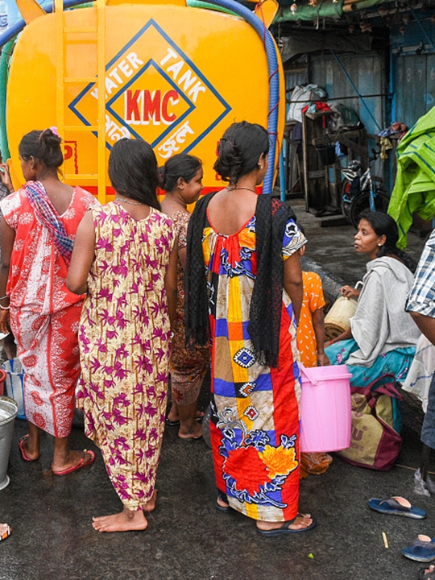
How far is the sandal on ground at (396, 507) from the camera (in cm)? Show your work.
Edge pixels: (367, 502), (425, 512)
Physical size ~ 27.3 cm
Size in the image = sqrt((425 - 367)**2 + (512 - 502)**2) = 59 px
Focal length ~ 730 px
Depth = focal length * physical size / size in the image = 730 * 27.3 / 59 = 337.8 cm
